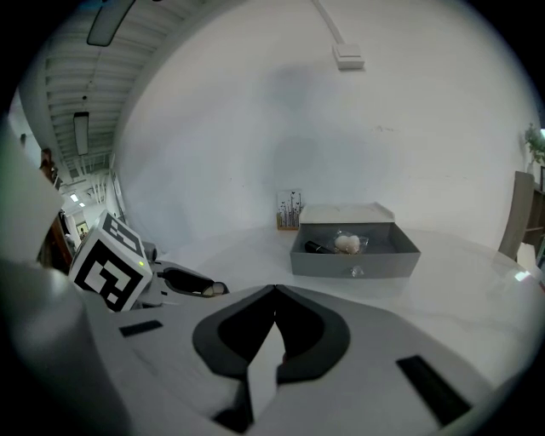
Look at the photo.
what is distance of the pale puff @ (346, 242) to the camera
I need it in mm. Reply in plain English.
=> The pale puff @ (346, 242) is at a depth of 263 mm.
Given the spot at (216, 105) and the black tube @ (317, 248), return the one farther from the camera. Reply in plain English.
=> Of the two, the spot at (216, 105) and the black tube @ (317, 248), the farther is the spot at (216, 105).
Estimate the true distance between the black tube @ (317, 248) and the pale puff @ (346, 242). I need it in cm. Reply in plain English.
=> The actual distance between the black tube @ (317, 248) and the pale puff @ (346, 242) is close to 6.7 cm.
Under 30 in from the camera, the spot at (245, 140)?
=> Yes.
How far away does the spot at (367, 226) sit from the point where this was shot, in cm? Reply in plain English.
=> From where the picture was taken, the spot at (367, 226) is about 27.4 cm away.
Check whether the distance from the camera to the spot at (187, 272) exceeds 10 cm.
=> Yes.
